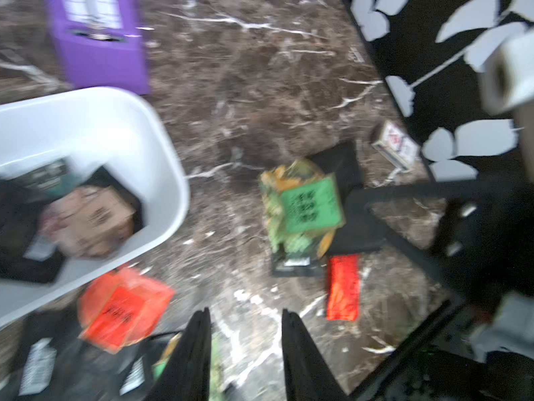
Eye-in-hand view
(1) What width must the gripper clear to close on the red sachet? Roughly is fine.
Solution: Something like 8 cm.
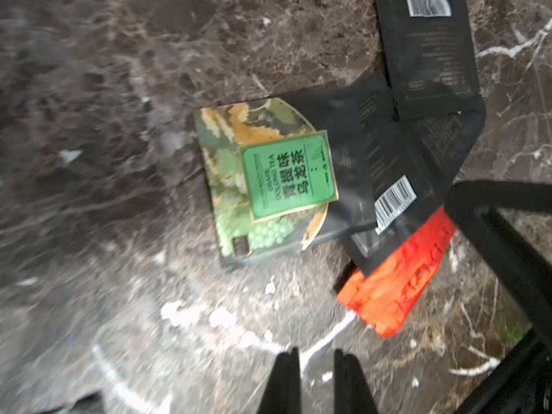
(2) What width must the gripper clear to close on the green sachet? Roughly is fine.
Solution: Something like 9 cm.
